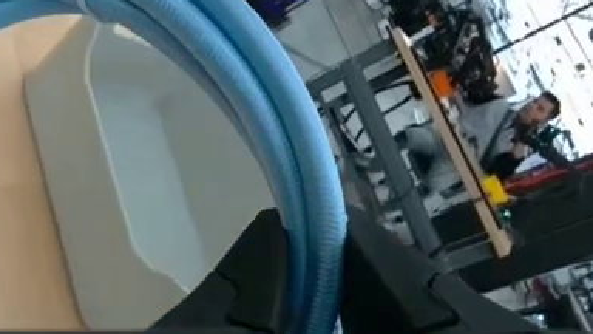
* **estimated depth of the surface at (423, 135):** 3446 millimeters
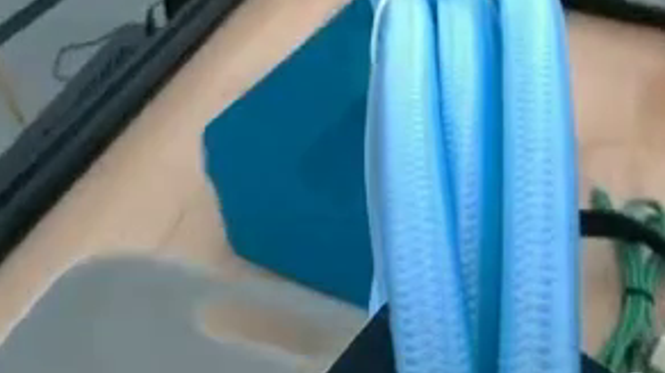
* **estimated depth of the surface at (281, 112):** 369 millimeters
